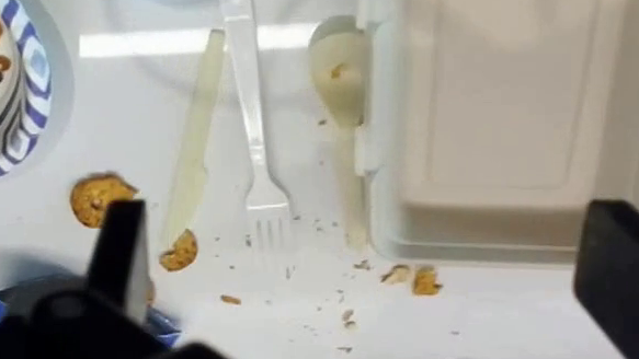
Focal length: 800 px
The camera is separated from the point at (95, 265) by 12.7 centimetres.
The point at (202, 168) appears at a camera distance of 46.8 centimetres.
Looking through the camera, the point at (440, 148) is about 46.2 centimetres away.
